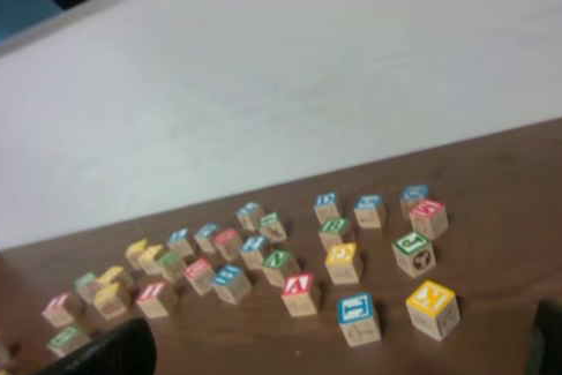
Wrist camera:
- distance camera to the block located at (432, 304): 11.8 inches.
- the blue-faced cube located at (232, 286) distance from lens: 16.6 inches.
- the block located at (432, 304) real width: 1.6 inches.
- width across the blue-faced cube located at (232, 286): 1.4 inches.
